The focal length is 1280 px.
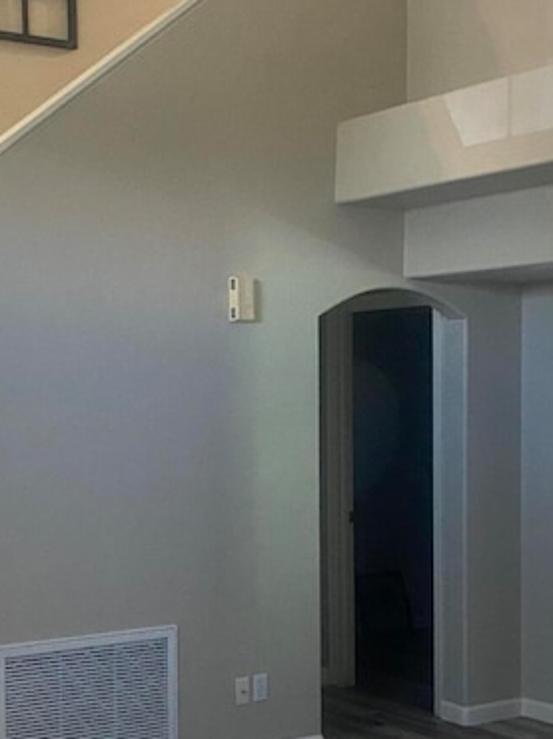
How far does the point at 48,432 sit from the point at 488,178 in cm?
199

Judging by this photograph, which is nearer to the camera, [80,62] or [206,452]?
[206,452]

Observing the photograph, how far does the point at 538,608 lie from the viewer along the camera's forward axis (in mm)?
6464

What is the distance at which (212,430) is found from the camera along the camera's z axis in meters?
5.41

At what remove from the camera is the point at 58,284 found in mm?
4988

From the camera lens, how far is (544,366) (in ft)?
21.2

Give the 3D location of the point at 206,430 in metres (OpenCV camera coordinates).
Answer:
(-0.29, 0.26, 5.38)

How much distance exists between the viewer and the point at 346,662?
7249 mm

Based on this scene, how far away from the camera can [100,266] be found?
5105mm

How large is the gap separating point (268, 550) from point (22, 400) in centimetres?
135

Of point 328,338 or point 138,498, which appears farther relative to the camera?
point 328,338

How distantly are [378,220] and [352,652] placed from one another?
2640 millimetres

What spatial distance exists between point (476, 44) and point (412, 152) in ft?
2.09

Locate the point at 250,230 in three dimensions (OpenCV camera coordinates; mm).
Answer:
(-116, -582, 5535)

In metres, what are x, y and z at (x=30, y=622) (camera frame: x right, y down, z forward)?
(-0.95, 0.98, 4.85)

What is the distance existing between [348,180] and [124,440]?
5.09ft

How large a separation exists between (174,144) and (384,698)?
3.26m

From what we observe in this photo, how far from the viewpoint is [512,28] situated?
556 cm

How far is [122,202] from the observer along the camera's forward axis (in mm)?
5167

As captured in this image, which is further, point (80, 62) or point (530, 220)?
point (80, 62)

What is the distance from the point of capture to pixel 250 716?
18.1 ft
